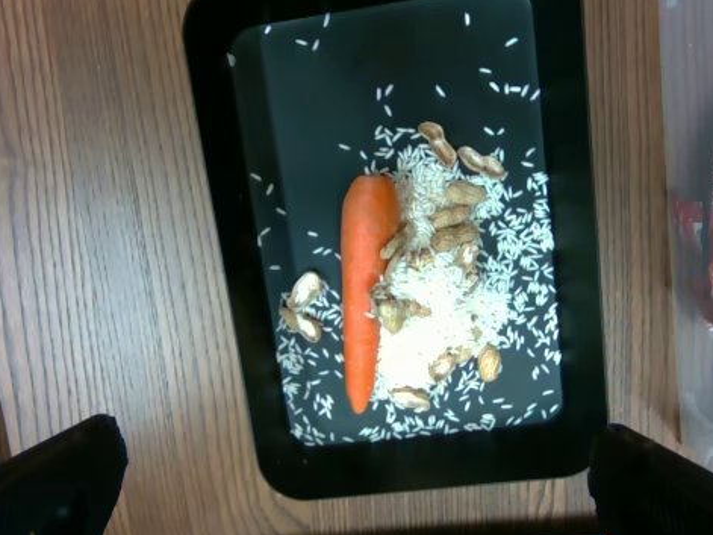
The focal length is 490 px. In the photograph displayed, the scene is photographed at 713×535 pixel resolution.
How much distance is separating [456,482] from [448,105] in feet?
0.725

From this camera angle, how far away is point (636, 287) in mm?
281

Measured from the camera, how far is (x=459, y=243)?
0.264 meters

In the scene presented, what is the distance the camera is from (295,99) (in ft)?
0.900

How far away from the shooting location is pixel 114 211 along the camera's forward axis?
0.958 ft

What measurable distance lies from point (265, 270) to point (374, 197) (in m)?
0.081

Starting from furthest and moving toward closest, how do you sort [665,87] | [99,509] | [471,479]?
[471,479] > [665,87] > [99,509]

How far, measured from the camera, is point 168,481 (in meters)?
0.318

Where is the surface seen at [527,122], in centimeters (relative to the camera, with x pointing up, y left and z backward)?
(7.9, -9.3, -26.8)

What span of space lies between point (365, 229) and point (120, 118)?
0.158 m

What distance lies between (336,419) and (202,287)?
0.114m

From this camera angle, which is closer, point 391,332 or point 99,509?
point 99,509

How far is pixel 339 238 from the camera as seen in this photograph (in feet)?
0.931

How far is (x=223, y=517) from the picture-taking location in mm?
319

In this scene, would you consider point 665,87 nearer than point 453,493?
Yes

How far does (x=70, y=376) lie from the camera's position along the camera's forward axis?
310 millimetres

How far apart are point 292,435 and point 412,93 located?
0.706ft

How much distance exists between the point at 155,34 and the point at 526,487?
1.138 ft

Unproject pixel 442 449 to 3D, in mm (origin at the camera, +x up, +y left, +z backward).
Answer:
(-111, -53, -299)

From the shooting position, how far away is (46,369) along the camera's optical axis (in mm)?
310

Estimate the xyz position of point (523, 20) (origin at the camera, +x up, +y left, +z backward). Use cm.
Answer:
(13.1, -8.9, -26.0)

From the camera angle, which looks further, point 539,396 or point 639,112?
point 539,396

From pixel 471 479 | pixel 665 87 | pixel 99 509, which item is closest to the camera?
pixel 99 509
